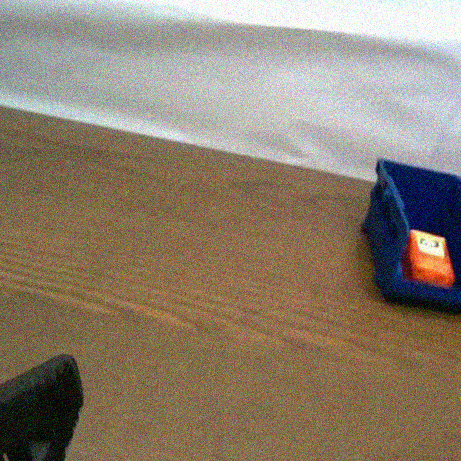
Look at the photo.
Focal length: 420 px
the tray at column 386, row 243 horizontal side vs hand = Right
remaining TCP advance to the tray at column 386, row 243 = 0.288 m
